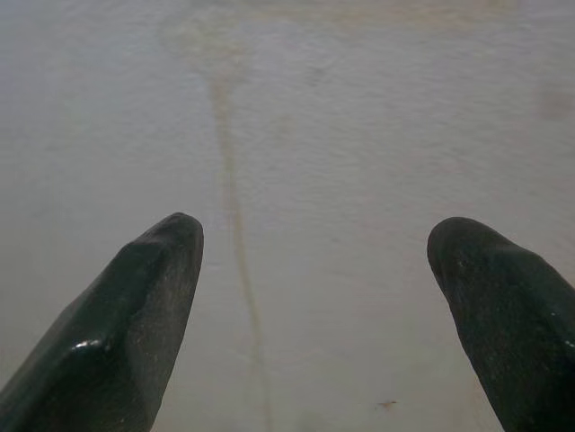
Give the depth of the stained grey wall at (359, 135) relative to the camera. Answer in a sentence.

The stained grey wall at (359, 135) has a depth from the camera of 210 millimetres.

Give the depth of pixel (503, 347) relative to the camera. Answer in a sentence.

Pixel (503, 347) has a depth from the camera of 69 millimetres.

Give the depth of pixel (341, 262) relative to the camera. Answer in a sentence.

Pixel (341, 262) has a depth from the camera of 264 millimetres.

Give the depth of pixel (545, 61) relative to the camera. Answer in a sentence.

Pixel (545, 61) has a depth from the camera of 165 millimetres.

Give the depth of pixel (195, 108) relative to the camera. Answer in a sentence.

Pixel (195, 108) has a depth from the camera of 233 millimetres.

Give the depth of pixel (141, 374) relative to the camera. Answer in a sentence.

Pixel (141, 374) has a depth from the camera of 64 millimetres.

